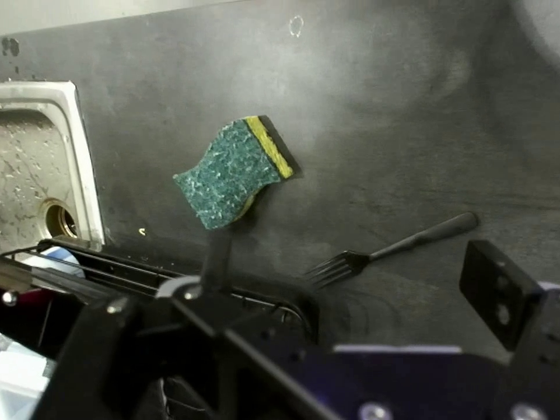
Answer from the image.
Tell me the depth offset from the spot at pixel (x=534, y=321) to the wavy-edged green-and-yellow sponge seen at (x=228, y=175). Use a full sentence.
The extra depth of the wavy-edged green-and-yellow sponge seen at (x=228, y=175) over the spot at pixel (x=534, y=321) is 31.2 cm.
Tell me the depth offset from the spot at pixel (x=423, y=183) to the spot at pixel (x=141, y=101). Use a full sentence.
The extra depth of the spot at pixel (x=141, y=101) over the spot at pixel (x=423, y=183) is 10.4 cm.
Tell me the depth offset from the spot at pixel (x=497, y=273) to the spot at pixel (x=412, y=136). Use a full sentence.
The extra depth of the spot at pixel (x=412, y=136) over the spot at pixel (x=497, y=273) is 21.4 cm.
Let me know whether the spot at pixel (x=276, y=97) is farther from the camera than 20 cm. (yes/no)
yes
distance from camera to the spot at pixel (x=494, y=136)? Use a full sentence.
Along the camera's viewing axis, the spot at pixel (x=494, y=136) is 32.7 cm out.
